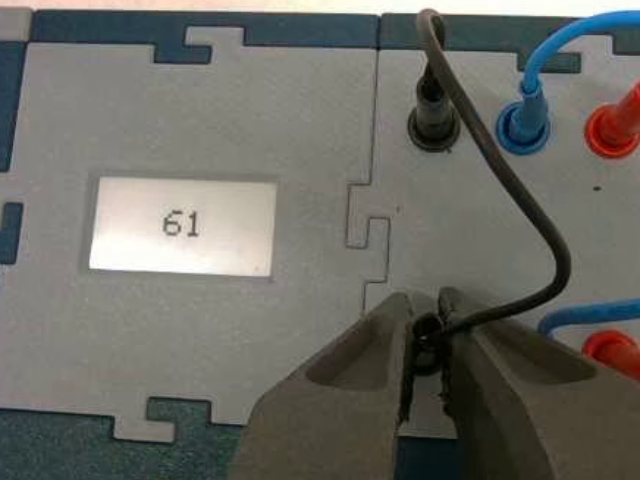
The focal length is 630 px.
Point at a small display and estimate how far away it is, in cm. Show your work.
Position in the image: (175, 225)
Edges: (94, 222), (273, 230)
Apparent span = √((273 − 94)² + (230 − 222)²) = 179 px
Real span ≈ 5.0 cm
Distance = focal length × real span ÷ apparent span = 630 × 5.0 ÷ 179 = 17.6 cm
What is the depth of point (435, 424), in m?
0.156
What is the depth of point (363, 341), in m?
0.105
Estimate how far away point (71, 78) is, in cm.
17.6
